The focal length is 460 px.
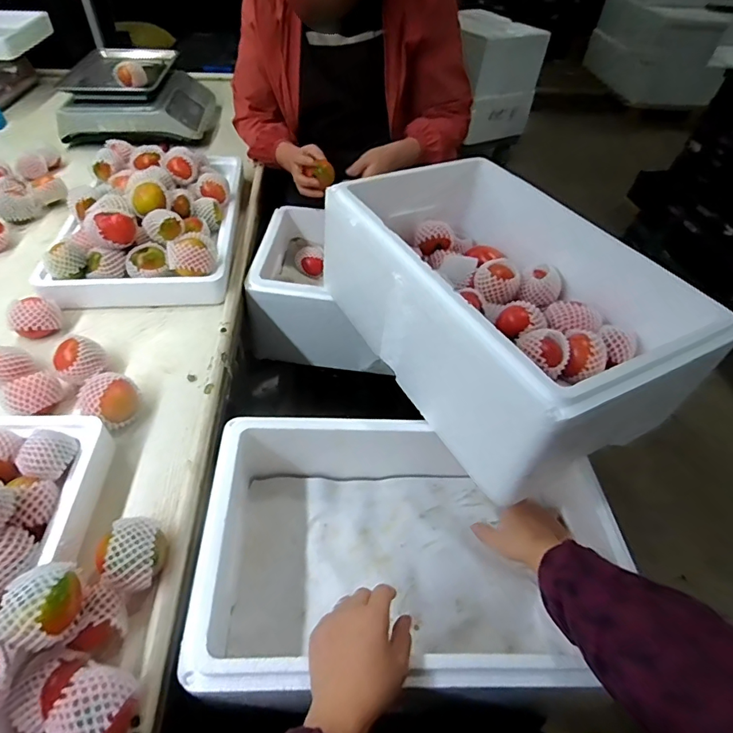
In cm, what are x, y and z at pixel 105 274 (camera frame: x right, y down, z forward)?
(-42.9, -15.2, 72.1)

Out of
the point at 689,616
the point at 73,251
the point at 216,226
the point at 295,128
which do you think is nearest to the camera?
the point at 689,616

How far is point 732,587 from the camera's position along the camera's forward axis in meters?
1.351

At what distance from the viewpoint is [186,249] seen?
708 mm

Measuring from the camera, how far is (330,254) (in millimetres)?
724

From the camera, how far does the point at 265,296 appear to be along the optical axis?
2.545 ft

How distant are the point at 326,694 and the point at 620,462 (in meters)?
1.447

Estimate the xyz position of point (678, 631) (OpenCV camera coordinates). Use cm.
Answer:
(22.9, 19.5, 35.5)

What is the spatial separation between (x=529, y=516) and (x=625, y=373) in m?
0.223

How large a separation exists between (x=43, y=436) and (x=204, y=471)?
17.8 cm

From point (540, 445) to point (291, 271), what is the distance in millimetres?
701

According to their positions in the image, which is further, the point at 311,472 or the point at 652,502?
the point at 652,502

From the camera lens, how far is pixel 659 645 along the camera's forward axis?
0.357 metres

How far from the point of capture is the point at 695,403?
171.0 centimetres

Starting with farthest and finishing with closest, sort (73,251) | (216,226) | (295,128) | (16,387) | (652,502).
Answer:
(652,502) → (295,128) → (216,226) → (73,251) → (16,387)

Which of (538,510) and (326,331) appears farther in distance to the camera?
(326,331)

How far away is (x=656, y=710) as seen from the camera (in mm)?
336

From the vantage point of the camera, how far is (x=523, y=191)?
69.2 cm

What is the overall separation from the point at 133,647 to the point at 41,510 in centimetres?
16.8

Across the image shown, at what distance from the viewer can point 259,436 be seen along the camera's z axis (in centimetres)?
59.2

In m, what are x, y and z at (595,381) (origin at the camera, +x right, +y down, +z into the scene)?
(0.213, 0.014, 0.440)

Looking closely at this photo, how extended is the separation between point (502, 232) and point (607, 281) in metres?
0.189

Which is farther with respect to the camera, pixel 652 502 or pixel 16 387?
pixel 652 502
